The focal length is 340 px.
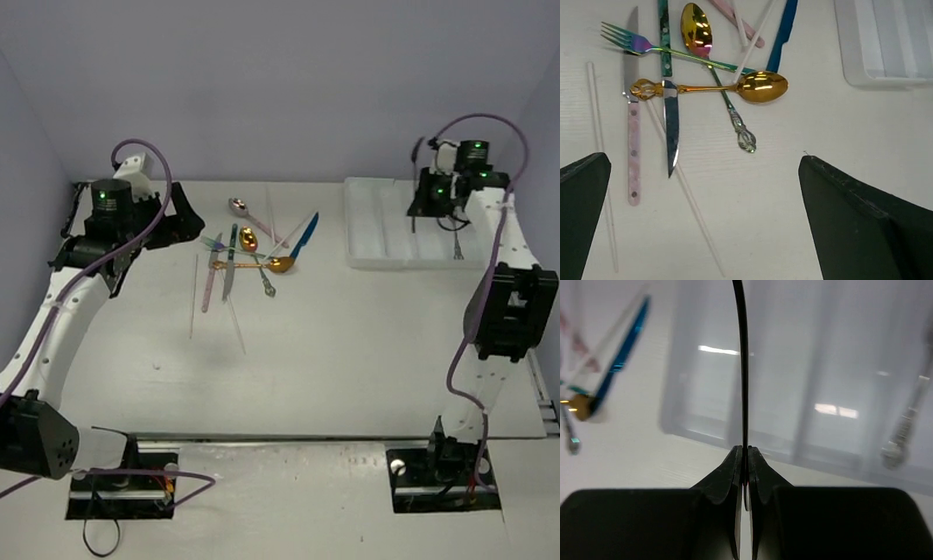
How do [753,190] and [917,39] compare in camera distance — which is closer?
[753,190]

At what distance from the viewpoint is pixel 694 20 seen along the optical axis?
0.396m

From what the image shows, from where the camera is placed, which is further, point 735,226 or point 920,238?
point 735,226

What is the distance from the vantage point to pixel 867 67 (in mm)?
564

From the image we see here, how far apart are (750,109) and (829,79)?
15.1cm

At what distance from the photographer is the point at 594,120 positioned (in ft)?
1.179

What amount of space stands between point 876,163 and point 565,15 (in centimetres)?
48.6

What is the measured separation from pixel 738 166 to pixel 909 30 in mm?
427

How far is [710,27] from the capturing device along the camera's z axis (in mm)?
437

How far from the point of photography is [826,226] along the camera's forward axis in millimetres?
122

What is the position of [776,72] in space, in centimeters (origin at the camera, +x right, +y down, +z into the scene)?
(4.3, -9.5, 48.1)

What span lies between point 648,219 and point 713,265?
0.098 metres

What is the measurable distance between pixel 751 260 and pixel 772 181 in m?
0.104

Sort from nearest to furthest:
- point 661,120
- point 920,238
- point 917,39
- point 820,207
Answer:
point 920,238 → point 820,207 → point 661,120 → point 917,39

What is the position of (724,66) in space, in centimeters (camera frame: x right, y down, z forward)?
(-2.9, -9.7, 43.7)

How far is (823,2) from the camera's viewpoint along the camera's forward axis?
0.535 meters

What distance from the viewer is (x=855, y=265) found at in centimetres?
9.8

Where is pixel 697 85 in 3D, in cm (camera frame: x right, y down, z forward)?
(-6.2, -6.9, 42.1)

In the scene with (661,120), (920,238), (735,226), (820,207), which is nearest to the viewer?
(920,238)

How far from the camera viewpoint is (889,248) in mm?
79

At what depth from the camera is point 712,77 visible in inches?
17.01

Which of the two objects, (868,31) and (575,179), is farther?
(868,31)

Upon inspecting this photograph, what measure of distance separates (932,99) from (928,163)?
4.68 inches
